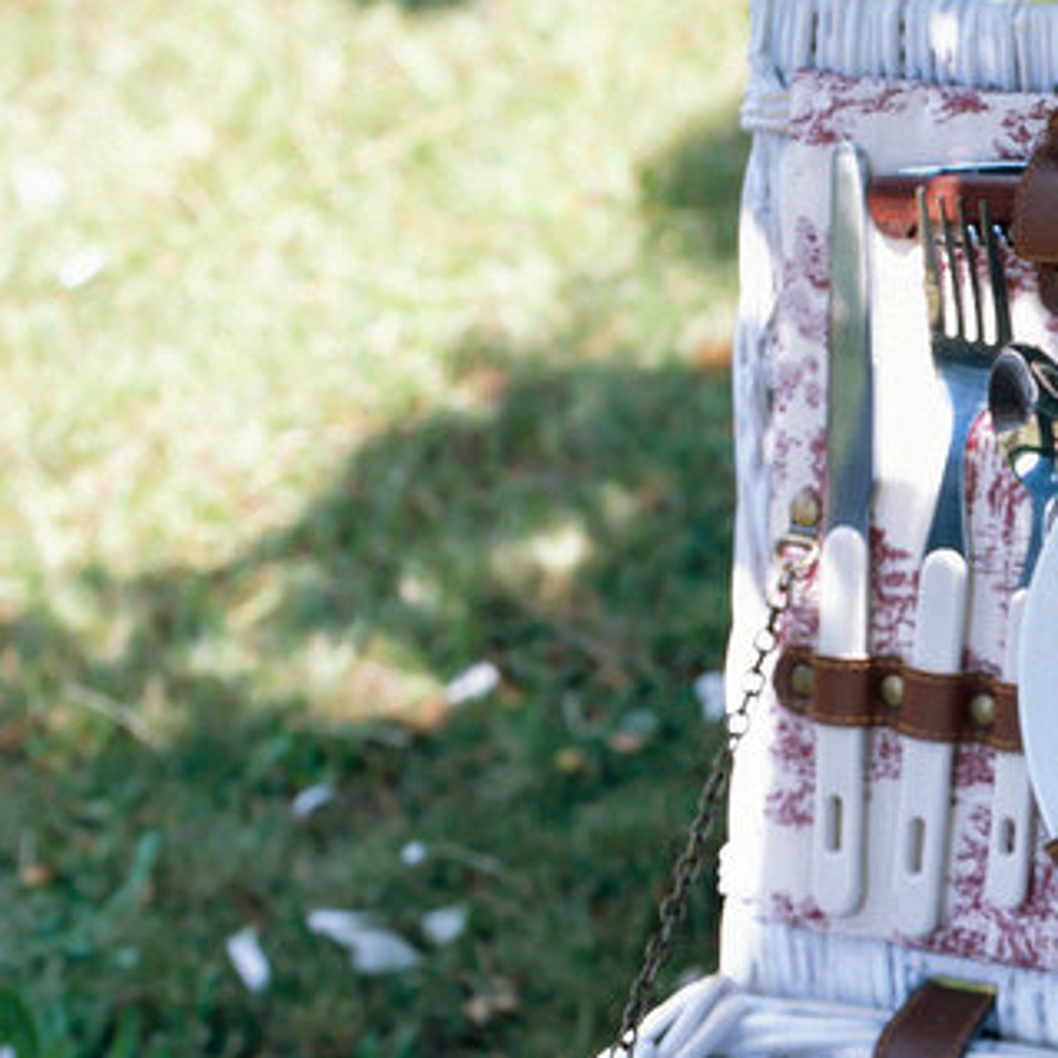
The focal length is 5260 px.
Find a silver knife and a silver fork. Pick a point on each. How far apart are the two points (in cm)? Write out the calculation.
Silver knife: at (850, 552), depth: about 137.8 cm
Silver fork: at (950, 535), depth: about 137.2 cm
Offset across the image: about 2.6 cm
Depth offset = 137.8 - 137.2 = 0.6 cm
Straight-line distance = sqrt(offset across the image^2 + depth offset^2) = sqrt(2.6^2 + 0.6^2) = 2.7 cm
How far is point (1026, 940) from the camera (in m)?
1.402
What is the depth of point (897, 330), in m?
1.359
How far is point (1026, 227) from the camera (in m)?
1.317
